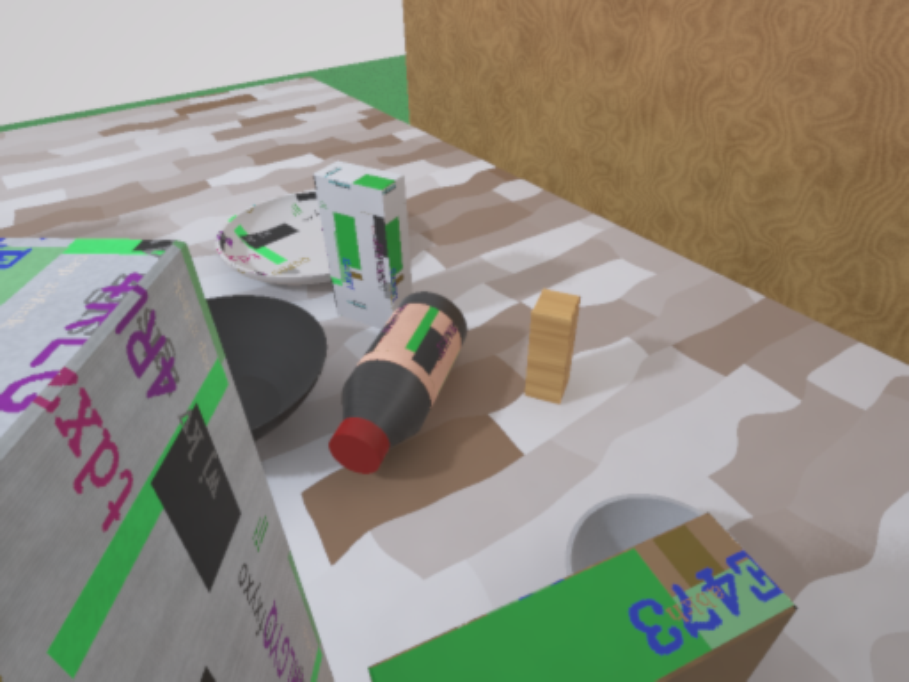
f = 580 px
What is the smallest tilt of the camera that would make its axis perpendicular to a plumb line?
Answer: 38°
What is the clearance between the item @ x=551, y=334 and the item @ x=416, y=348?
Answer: 5 cm
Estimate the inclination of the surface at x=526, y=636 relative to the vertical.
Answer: 90°
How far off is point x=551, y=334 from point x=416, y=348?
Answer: 8 cm
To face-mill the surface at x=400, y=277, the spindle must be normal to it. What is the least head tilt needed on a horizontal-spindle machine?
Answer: 0°
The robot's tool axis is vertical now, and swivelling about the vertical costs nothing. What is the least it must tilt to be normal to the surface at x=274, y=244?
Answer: 0°
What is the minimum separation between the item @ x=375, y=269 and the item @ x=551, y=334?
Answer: 11 cm
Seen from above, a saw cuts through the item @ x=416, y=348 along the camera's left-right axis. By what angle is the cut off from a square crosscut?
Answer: 19°
